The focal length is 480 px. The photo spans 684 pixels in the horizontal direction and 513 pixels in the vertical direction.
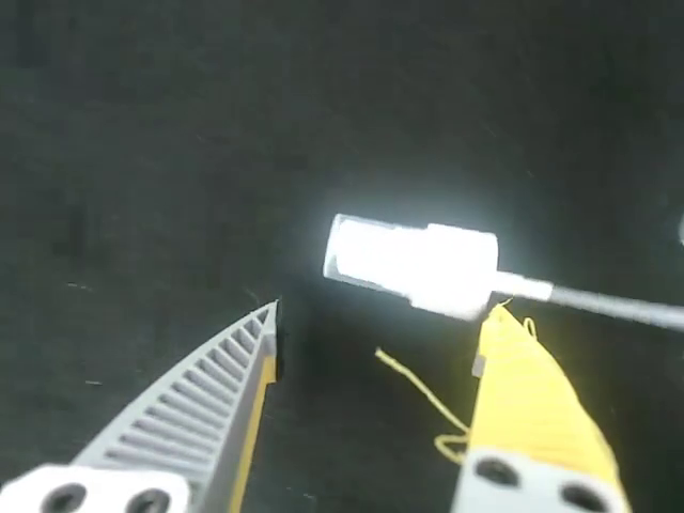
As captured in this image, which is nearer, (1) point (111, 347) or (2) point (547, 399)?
(2) point (547, 399)

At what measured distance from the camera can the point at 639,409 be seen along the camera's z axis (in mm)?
147

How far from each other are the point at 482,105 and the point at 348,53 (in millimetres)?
43

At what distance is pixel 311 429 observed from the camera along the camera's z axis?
0.15 m

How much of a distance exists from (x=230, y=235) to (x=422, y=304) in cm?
6.3

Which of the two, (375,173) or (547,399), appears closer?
(547,399)

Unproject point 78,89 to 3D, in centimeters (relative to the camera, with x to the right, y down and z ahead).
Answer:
(-7.9, -5.1, 15.3)

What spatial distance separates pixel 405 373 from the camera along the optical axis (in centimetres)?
14.8

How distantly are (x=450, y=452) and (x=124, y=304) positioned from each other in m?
0.11

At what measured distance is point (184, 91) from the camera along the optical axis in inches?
5.97

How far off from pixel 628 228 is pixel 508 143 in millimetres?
44

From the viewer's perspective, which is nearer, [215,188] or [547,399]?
[547,399]

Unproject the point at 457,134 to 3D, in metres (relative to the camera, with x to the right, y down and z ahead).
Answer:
(0.038, -0.035, 0.147)

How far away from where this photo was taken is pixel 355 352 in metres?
0.15

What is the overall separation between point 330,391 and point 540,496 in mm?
87

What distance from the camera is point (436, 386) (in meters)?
0.15

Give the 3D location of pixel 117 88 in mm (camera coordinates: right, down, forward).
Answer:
(-67, -51, 153)

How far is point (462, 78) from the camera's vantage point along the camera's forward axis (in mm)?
147

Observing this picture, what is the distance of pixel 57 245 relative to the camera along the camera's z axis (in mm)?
154

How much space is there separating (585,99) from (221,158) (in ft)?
0.36

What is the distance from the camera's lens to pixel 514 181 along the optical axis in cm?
14.6
